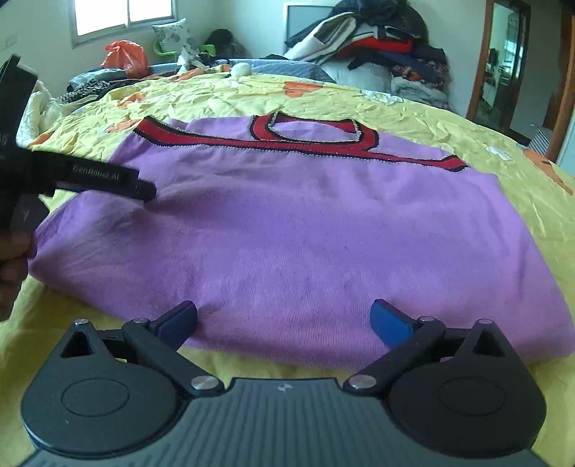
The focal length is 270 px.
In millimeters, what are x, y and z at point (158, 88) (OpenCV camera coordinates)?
(-332, -404, 572)

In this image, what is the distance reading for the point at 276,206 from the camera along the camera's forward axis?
8.36 inches

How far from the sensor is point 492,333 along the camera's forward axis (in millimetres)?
68

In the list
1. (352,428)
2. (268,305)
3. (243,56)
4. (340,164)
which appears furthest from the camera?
(243,56)

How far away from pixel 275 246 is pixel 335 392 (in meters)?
0.14

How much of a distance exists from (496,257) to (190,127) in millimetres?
395

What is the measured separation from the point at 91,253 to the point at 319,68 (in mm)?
990

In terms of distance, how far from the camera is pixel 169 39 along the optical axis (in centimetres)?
173.4

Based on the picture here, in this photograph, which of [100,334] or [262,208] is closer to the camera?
[100,334]

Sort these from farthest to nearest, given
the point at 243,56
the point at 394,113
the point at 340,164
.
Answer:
the point at 243,56, the point at 394,113, the point at 340,164

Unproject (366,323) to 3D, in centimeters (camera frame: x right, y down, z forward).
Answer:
(4.7, 4.7, 14.6)

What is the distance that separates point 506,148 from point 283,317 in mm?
551

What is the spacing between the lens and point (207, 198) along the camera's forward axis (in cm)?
21.9

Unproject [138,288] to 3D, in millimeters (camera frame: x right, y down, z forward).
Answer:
(-98, 32, 162)

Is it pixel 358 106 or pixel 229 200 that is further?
pixel 358 106

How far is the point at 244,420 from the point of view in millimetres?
45

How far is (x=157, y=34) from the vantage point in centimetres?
167.0

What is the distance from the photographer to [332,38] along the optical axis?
1377 millimetres

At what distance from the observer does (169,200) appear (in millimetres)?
217

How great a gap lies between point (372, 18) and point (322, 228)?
6.237 ft

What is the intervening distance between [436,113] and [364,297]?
1.729 ft

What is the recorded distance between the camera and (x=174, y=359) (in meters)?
0.07

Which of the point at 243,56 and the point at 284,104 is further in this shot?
the point at 243,56
